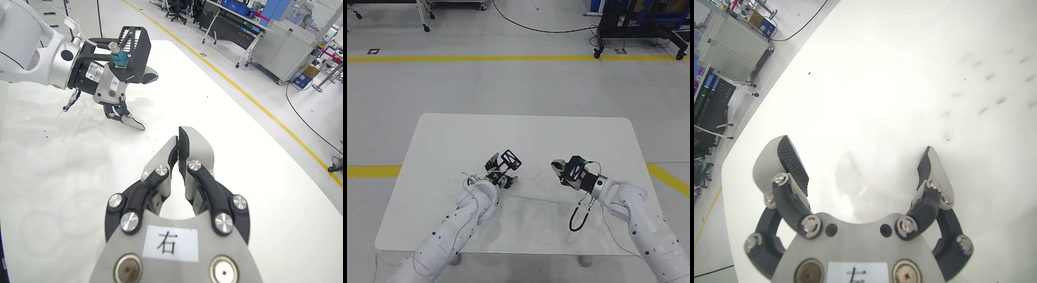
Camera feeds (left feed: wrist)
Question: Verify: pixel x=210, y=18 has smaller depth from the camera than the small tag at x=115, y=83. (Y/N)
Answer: N

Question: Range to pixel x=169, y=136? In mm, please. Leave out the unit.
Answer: 297

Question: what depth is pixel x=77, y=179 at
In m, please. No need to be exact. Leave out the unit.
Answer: 0.21

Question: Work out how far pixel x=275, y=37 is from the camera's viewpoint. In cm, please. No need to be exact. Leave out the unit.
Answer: 221

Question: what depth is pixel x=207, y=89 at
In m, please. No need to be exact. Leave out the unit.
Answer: 0.44

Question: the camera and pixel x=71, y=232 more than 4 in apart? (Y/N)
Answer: Y

